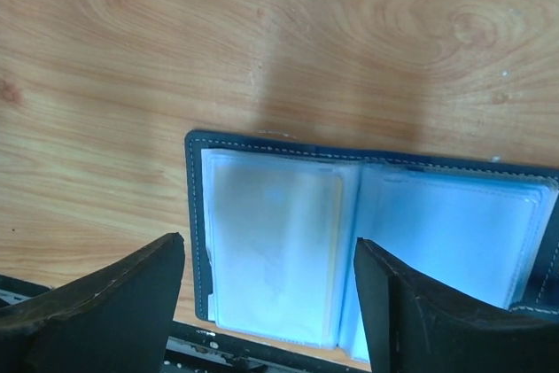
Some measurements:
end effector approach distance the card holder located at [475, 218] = 0.5 cm
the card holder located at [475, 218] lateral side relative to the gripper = Right
